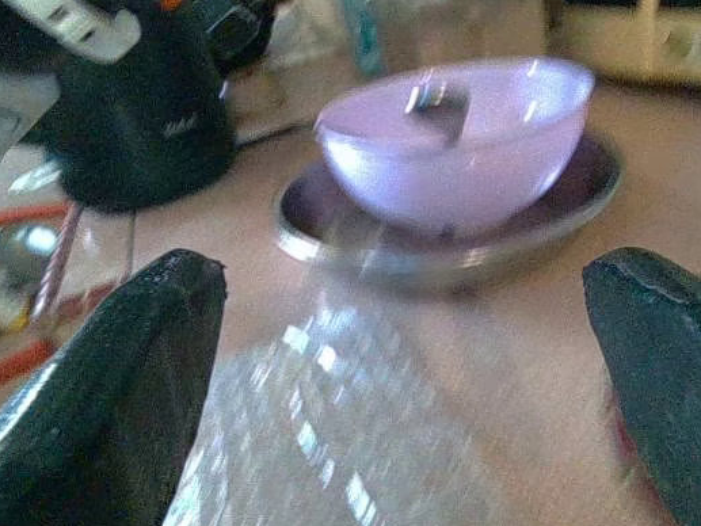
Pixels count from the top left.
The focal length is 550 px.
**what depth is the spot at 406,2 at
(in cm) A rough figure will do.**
39 cm.

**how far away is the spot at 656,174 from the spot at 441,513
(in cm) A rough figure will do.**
23 cm.

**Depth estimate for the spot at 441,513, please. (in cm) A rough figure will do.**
16 cm.

